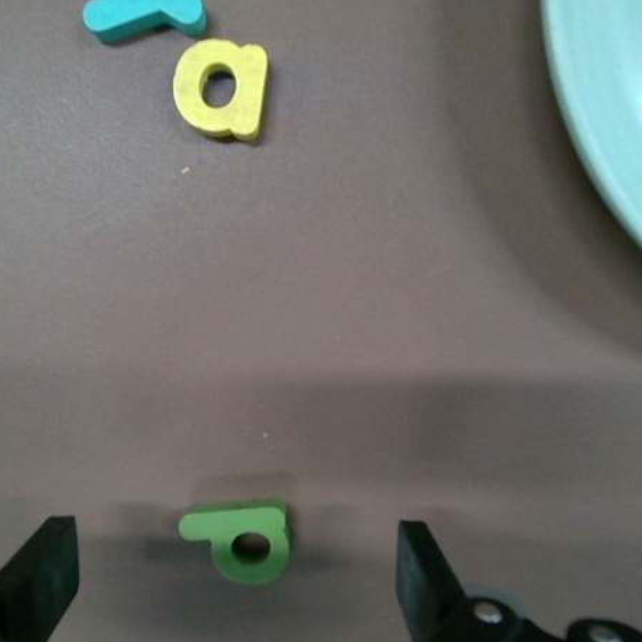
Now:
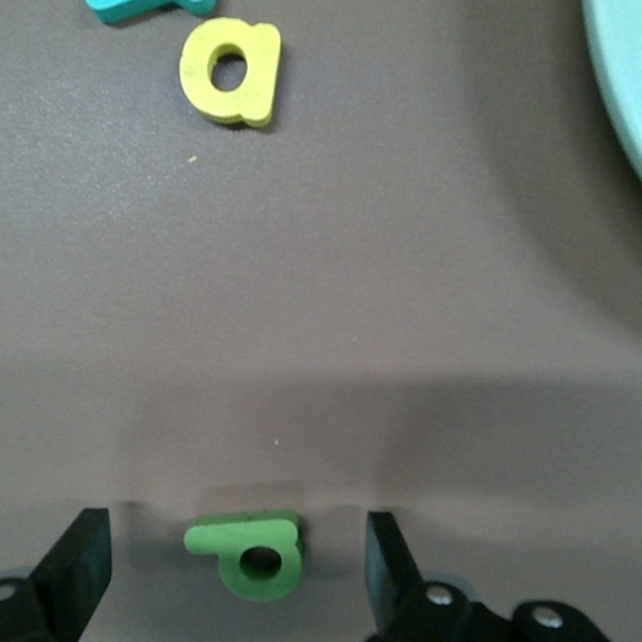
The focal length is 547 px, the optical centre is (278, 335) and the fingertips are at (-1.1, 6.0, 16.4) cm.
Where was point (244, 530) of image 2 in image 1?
[235, 517]
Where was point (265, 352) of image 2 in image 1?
[254, 351]
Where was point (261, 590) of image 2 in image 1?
[251, 573]
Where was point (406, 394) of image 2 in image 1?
[388, 390]
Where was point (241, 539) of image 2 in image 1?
[232, 526]
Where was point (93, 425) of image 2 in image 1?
[92, 420]
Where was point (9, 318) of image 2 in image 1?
[12, 320]
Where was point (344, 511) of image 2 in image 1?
[331, 500]
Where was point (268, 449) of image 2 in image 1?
[257, 442]
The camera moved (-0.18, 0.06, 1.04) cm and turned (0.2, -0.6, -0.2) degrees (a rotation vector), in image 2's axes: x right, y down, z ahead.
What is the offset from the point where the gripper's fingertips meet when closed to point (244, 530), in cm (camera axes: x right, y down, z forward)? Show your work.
Same point in image 1: (235, 517)
Lens distortion: small
Corrected for the turn = (235, 517) rotated by (-0.2, 0.6, 0.2) degrees = (240, 519)
Parallax in y = 519 − 530 = -11 px
Pixels from centre = 519 − 335 = 184 px
Depth = (focal length × move down − pixels from centre × move ahead) ÷ parallax = (547 × 0.06 − 184 × 1.04) ÷ (-11) = (32.82 − 191.36) ÷ (-11) = -158.54 ÷ (-11) = 14.4 cm
Right of the camera = (x − centre x) × depth ÷ focal length = (244 − 278) × 14.4 ÷ 547 = -0.9 cm
Down from the camera = (y − centre y) × depth ÷ focal length = (530 − 335) × 14.4 ÷ 547 = 5.1 cm
From the fingertips = (right, down, depth) − fingertips = (-0.9, 5.1, 14.4) − (-1.1, 6.0, 16.4) = (0.2, -0.9, -2.0) cm
Between the fingers? maybe
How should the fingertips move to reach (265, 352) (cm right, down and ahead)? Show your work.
Same point in image 1: (254, 351)
Lens distortion: small
Corrected for the turn = (254, 351) rotated by (-0.2, 0.6, 0.2) degrees = (260, 353)
Parallax in x = 260 − 265 = -5 px, too small to triangulate
Depth ≈ 15.3 cm
Right of the camera = (x − centre x) × depth ÷ focal length = (265 − 278) × 15.3 ÷ 547 = -0.4 cm
Down from the camera = (y − centre y) × depth ÷ focal length = (352 − 335) × 15.3 ÷ 547 = 0.5 cm
From the fingertips = (right, down, depth) − fingertips = (-0.4, 0.5, 15.3) − (-1.1, 6.0, 16.4) = (0.7, -5.5, -1.1) cm
Between the fingers? no
